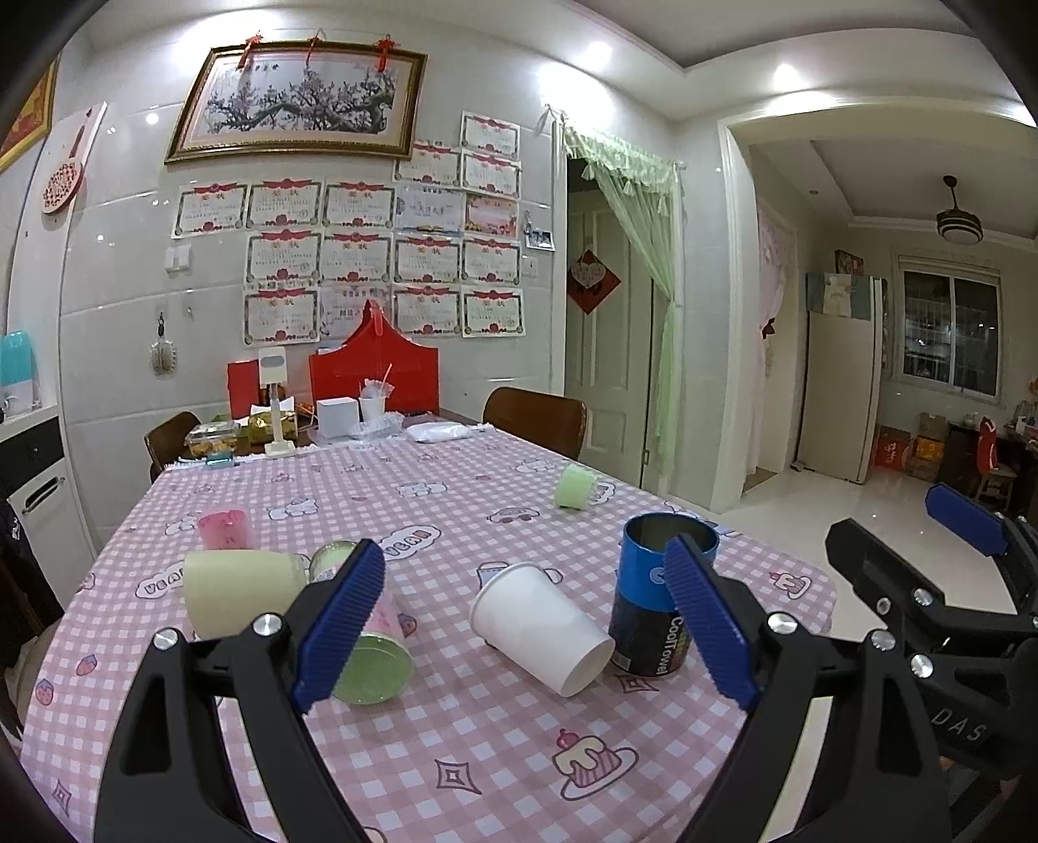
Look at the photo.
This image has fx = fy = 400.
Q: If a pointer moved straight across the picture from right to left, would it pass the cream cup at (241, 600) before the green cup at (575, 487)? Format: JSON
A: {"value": "no"}
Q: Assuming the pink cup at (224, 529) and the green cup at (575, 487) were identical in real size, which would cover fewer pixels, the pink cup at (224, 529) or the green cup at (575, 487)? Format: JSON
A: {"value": "the green cup"}
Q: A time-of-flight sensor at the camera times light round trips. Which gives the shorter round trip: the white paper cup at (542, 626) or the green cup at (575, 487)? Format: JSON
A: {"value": "the white paper cup"}
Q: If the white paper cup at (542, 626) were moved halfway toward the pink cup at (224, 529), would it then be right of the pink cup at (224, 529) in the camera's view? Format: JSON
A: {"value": "yes"}
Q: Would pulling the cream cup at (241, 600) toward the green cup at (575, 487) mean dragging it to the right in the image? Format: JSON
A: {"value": "yes"}
